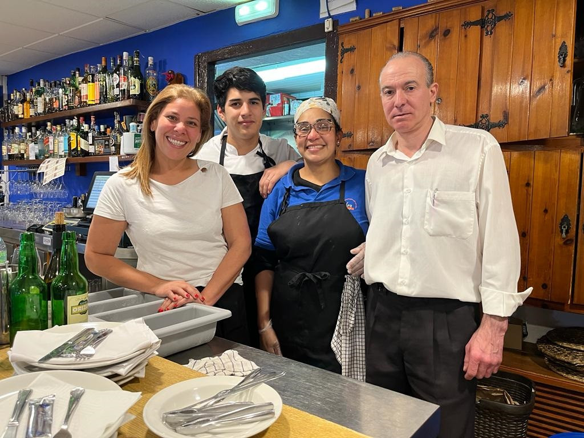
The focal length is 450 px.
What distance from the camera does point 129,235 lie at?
171cm

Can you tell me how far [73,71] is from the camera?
493cm

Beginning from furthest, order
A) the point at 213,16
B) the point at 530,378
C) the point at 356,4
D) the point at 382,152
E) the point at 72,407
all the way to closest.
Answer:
the point at 213,16 > the point at 356,4 > the point at 530,378 > the point at 382,152 > the point at 72,407

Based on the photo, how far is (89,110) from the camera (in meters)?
4.44

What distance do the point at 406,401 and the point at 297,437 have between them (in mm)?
359

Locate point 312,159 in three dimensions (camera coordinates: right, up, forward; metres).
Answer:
(0.09, 0.26, 1.96)

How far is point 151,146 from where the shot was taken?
1775 millimetres

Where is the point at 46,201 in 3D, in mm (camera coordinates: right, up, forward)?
(-3013, 213, 5562)

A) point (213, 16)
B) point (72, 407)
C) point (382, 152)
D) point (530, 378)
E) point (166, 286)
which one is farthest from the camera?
point (213, 16)

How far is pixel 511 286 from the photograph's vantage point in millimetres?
1506

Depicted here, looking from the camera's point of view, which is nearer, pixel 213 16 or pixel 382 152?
pixel 382 152

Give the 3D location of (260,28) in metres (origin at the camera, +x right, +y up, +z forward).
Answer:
(-0.24, 1.49, 3.56)

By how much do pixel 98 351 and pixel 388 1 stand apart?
9.13 ft

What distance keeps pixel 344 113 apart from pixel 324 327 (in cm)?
148

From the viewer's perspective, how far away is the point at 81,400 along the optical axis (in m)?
0.77

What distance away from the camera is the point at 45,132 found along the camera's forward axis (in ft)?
17.4

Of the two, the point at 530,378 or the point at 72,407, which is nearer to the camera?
the point at 72,407

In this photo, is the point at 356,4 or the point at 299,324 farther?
the point at 356,4

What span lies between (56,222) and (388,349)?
3.93ft

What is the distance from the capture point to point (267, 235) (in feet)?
6.81

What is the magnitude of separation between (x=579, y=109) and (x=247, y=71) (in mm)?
1595

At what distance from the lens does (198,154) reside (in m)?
2.51

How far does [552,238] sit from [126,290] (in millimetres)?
1930
